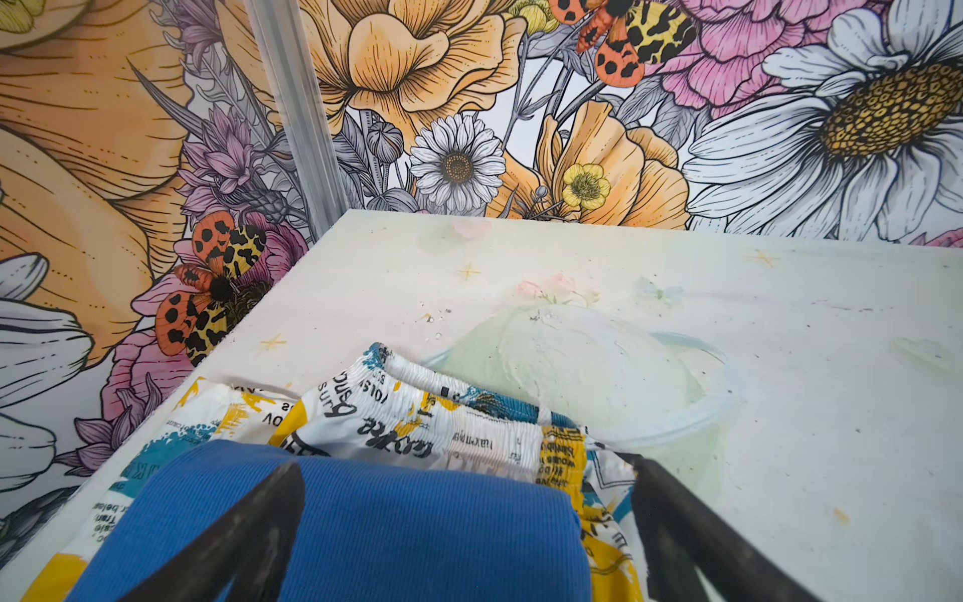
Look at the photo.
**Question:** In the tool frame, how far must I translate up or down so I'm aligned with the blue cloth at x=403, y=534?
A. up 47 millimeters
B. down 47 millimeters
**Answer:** B

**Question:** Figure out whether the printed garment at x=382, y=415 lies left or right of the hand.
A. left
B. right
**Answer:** A

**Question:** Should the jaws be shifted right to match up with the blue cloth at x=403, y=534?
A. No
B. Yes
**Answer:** A

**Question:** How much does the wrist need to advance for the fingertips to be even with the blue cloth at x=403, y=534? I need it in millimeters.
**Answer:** 15 millimeters

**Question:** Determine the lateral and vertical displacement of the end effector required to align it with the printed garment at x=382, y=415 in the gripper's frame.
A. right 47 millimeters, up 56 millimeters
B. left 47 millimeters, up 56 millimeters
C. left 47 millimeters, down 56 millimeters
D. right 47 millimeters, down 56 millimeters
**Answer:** C

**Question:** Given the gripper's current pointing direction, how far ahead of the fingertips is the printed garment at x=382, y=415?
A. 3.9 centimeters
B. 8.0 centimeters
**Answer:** B

